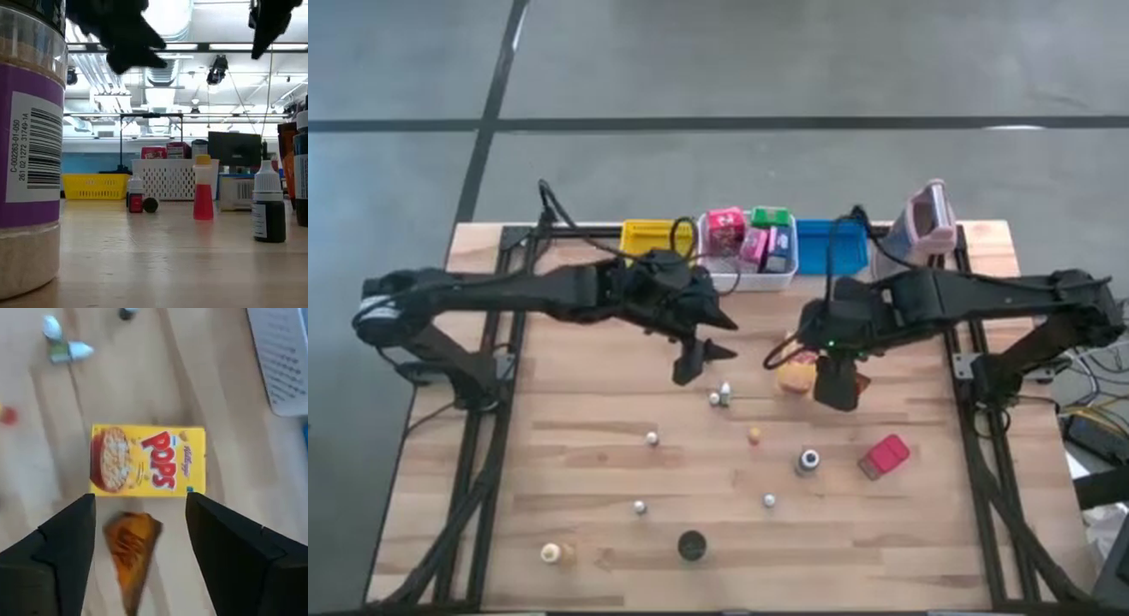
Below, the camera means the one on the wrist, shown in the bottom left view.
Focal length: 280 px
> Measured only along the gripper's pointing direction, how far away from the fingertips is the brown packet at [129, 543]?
114 millimeters
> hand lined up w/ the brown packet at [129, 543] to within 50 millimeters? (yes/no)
no
